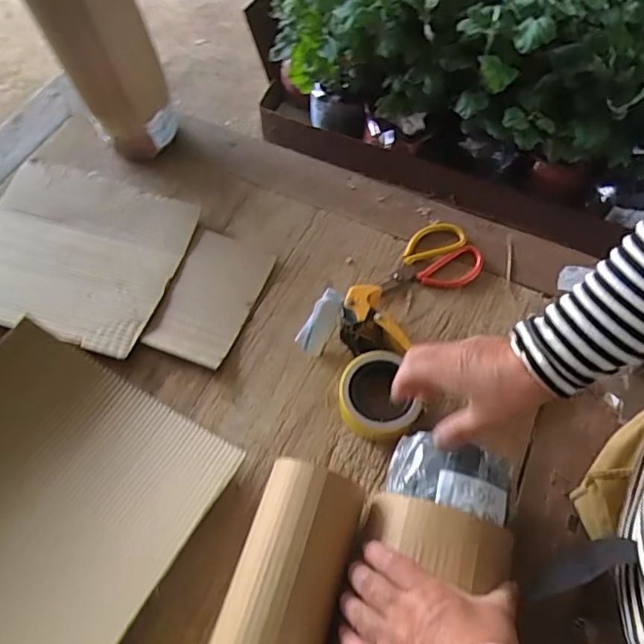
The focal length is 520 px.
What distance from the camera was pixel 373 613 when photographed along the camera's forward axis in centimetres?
40.9

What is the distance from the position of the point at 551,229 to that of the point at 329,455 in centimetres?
67.6

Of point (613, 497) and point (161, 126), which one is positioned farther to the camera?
point (161, 126)

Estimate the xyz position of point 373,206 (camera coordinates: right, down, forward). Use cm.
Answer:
(7.6, -17.1, 76.3)

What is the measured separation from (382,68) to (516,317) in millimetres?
499

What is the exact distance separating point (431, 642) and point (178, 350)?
419 mm

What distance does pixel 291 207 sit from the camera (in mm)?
773

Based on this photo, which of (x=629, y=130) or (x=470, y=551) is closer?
(x=470, y=551)

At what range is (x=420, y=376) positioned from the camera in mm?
452

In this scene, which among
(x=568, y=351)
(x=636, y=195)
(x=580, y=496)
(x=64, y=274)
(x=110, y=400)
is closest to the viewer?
(x=568, y=351)

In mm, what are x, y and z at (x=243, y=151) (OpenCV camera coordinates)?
(-122, -264, 800)

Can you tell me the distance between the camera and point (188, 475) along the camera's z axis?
561 mm

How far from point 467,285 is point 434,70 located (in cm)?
38.2

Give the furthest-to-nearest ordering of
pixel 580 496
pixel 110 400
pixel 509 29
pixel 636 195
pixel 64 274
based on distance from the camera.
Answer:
pixel 636 195
pixel 509 29
pixel 64 274
pixel 110 400
pixel 580 496

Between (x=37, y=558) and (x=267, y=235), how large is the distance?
0.48 metres

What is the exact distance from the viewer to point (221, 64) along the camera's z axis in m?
2.02

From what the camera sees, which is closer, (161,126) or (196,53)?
(161,126)

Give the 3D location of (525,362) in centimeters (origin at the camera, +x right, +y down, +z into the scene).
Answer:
(16.3, 3.3, 41.4)

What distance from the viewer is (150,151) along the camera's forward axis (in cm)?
78.6

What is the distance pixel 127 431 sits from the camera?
0.60m

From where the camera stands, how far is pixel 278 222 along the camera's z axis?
764 mm

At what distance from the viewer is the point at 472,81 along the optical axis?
838 millimetres

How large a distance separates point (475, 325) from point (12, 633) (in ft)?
1.99
